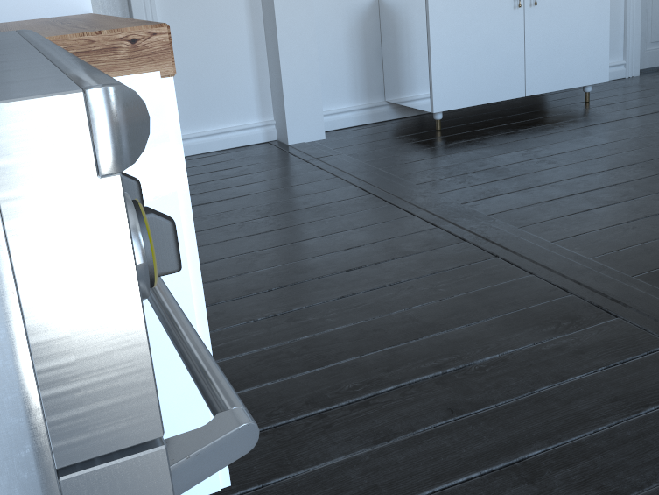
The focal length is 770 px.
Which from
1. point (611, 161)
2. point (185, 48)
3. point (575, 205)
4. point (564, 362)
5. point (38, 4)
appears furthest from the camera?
point (185, 48)

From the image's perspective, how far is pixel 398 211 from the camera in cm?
297

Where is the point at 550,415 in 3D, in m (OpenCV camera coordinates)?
(0.46, 0.35, 1.64)

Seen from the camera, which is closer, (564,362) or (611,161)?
(564,362)

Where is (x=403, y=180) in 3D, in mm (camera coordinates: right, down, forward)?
(322, -296, 3372)

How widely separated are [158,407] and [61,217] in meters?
0.11

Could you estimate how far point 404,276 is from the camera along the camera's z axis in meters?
2.38

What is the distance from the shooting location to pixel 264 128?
432 cm

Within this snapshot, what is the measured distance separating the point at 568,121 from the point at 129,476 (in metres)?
4.11

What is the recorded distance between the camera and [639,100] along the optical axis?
4.53 m

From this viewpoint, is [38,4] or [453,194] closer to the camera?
[38,4]

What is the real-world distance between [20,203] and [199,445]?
0.18 m

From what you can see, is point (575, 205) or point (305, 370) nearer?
point (305, 370)

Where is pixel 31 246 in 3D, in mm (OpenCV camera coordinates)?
(-134, 0, 344)

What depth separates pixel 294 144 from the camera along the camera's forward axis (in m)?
4.19

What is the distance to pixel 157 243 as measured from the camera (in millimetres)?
465

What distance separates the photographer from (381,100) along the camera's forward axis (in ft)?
15.0

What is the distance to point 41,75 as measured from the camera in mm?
402

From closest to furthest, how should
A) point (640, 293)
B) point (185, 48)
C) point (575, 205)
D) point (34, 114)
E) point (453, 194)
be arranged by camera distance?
point (34, 114) < point (640, 293) < point (575, 205) < point (453, 194) < point (185, 48)

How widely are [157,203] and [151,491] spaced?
2.36ft

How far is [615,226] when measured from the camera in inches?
103

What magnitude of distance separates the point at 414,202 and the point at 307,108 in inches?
53.8

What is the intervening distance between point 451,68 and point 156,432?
3890 mm
